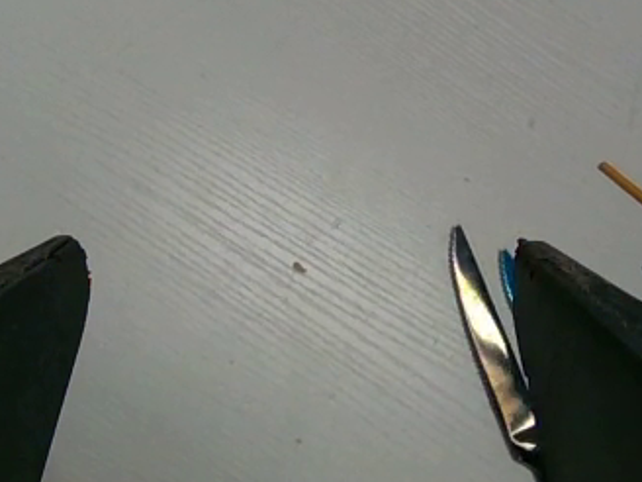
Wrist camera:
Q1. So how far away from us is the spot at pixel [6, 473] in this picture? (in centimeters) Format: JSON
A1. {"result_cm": 11.6}

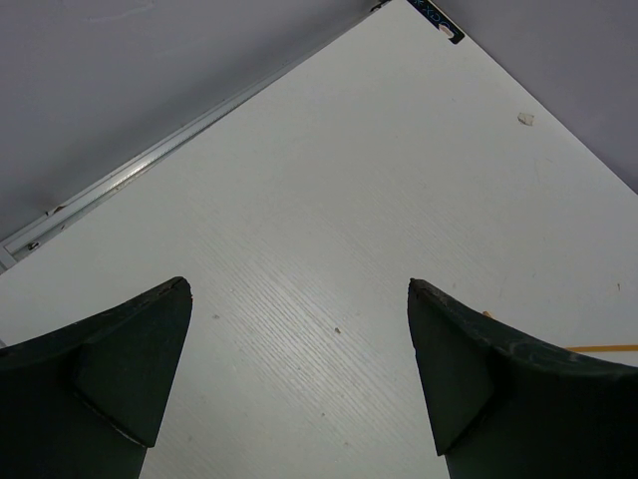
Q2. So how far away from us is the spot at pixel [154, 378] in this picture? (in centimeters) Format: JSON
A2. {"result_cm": 11.6}

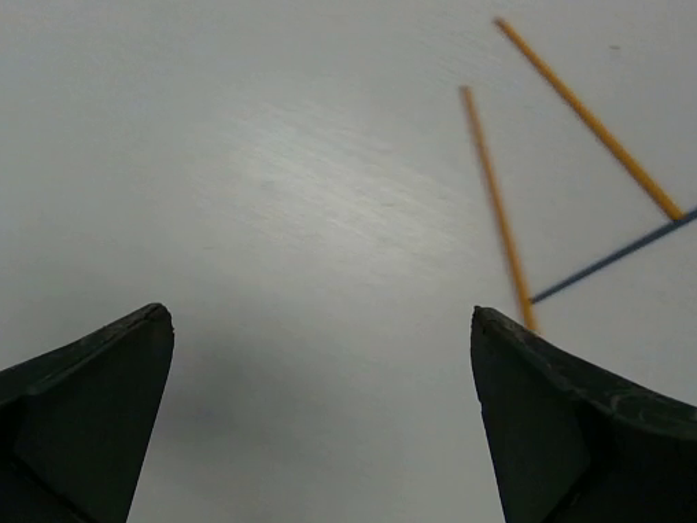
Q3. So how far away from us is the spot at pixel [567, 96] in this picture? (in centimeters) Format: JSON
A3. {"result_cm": 36.4}

